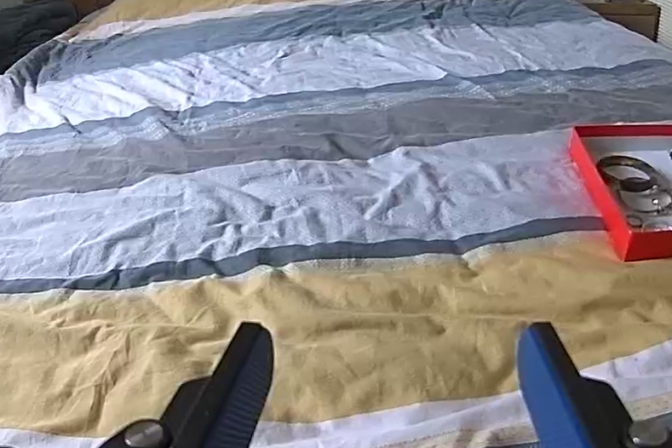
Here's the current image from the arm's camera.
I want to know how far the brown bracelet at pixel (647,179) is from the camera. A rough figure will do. 58 cm
